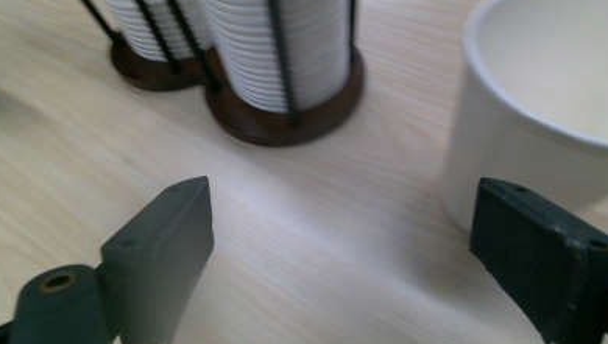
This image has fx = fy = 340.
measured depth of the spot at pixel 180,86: 23.9 cm
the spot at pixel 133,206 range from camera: 19.5 cm
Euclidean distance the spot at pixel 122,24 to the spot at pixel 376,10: 18.4 cm
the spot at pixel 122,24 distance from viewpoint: 22.8 cm
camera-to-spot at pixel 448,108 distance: 20.5 cm
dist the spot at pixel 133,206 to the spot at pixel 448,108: 19.5 cm
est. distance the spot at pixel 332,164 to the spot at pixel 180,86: 12.6 cm
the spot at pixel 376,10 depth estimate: 26.4 cm
